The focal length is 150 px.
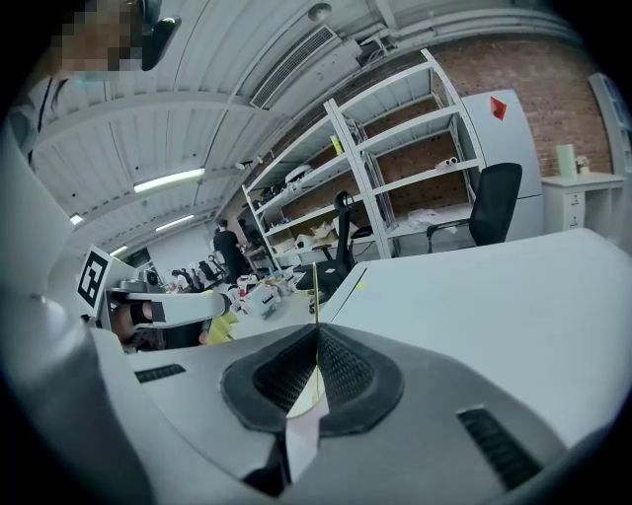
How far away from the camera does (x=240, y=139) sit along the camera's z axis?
226.4 cm

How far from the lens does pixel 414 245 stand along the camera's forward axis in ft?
5.744

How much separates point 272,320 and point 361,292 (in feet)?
6.153

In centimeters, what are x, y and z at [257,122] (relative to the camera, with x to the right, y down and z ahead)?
(-104.7, -221.5, 200.6)

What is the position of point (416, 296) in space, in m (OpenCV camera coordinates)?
(0.208, 0.097, 0.275)

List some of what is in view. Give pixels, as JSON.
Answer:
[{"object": "spoon", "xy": [314, 286]}]

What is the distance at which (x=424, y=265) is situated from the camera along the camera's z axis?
35.2 cm

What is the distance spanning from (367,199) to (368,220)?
811 millimetres

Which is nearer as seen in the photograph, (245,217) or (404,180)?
(404,180)

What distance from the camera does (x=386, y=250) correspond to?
1411 mm

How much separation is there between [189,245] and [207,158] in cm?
424.6

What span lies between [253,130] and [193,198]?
2.801 metres

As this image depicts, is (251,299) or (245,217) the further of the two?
(245,217)

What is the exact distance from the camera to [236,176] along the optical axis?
3.411 metres

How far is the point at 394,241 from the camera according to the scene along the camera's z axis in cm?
180.4

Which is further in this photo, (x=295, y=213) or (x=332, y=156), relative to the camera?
(x=295, y=213)

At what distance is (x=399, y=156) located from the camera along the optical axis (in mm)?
1462

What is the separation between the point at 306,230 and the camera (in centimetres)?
281.6
